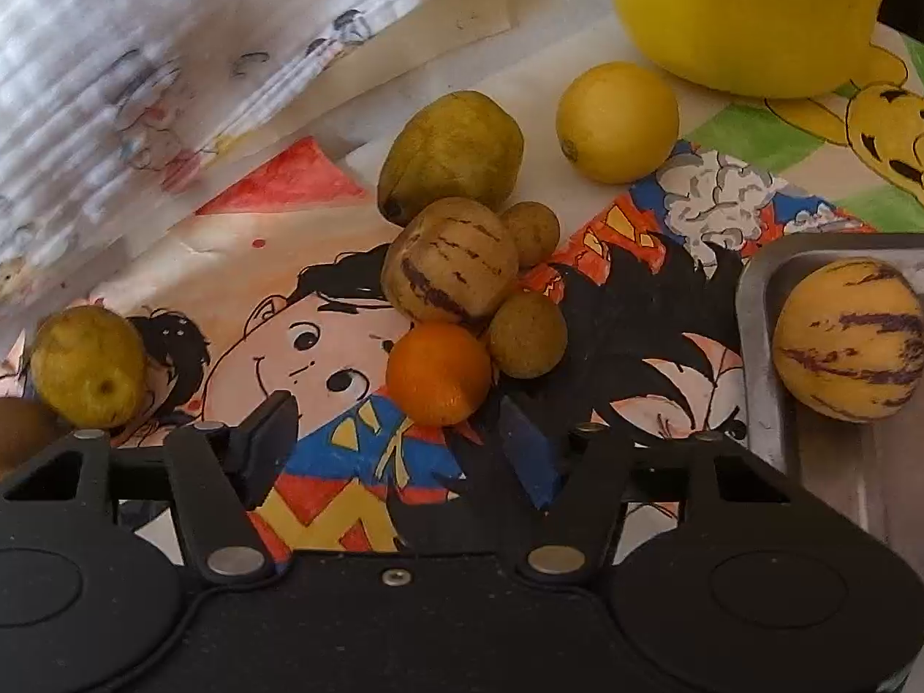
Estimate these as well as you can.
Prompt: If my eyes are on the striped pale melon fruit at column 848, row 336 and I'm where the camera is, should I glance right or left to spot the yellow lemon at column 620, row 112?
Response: Left.

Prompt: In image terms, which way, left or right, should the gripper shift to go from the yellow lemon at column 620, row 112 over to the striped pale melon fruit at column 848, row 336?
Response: Right.

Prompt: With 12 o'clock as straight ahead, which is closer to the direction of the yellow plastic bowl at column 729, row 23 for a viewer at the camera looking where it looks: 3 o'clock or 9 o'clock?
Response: 3 o'clock.

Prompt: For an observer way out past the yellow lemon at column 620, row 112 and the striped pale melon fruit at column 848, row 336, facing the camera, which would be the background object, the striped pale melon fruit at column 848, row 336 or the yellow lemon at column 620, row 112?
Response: The striped pale melon fruit.

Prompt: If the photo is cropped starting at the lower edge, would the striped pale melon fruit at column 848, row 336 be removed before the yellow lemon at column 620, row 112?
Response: Yes.

